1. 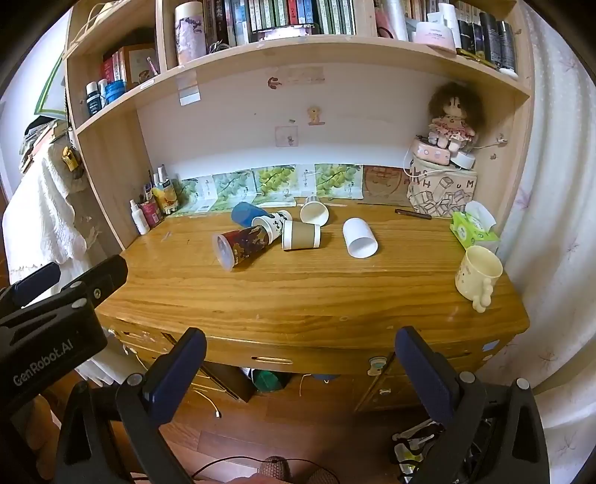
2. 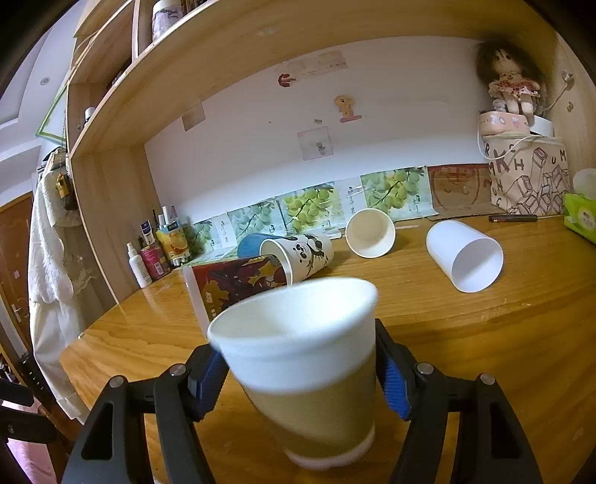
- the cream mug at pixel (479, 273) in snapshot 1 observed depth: 0.325 meters
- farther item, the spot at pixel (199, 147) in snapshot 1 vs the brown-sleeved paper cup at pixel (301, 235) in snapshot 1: the spot at pixel (199, 147) in snapshot 1
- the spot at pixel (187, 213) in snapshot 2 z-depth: 0.637 meters
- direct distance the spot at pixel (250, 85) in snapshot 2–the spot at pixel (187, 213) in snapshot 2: 0.416 meters
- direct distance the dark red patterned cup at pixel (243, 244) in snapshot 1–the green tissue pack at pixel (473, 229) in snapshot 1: 0.543 meters
